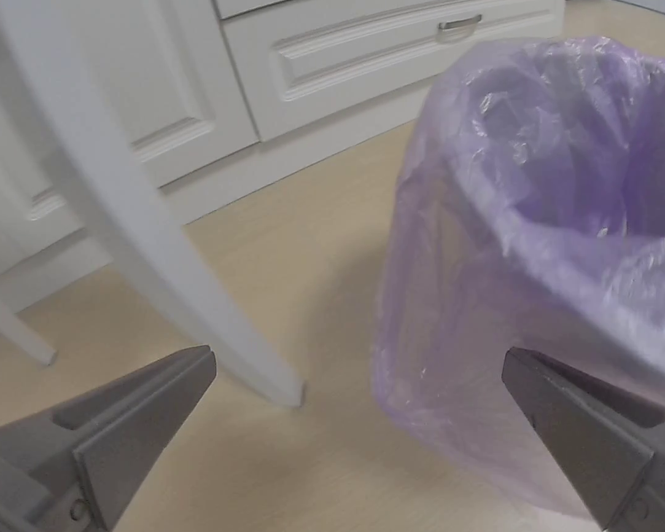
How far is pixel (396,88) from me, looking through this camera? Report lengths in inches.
about 18.6 inches

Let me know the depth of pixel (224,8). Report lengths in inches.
about 11.2 inches

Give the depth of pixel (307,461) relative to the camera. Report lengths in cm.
about 26.3 centimeters

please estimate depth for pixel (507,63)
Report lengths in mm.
about 120 millimeters

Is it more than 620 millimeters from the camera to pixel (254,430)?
no

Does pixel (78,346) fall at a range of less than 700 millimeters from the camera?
yes

